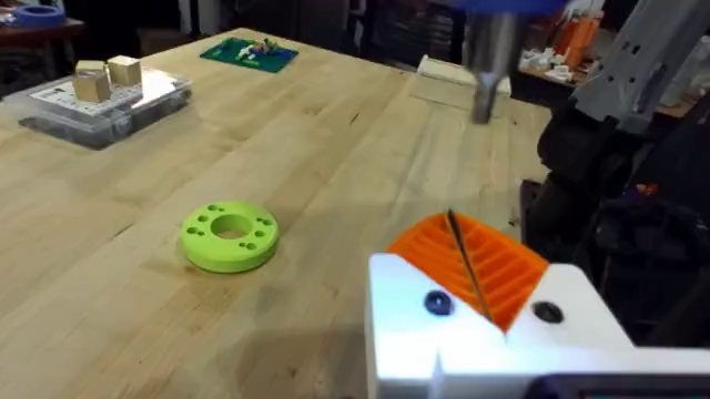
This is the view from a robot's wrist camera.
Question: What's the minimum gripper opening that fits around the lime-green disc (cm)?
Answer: 8.7

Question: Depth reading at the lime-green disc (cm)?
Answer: 41.0

